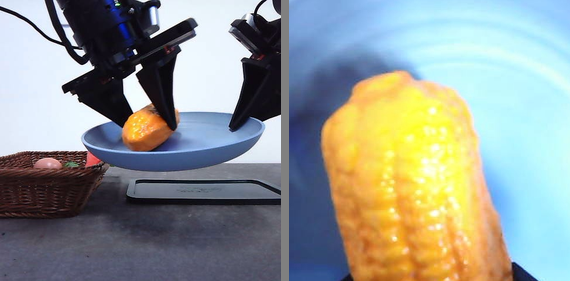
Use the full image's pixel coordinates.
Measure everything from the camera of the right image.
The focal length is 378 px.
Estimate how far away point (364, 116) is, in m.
0.093
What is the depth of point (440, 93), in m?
0.101
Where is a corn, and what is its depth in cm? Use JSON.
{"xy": [422, 267], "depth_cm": 9.1}
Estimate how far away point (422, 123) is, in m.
0.091
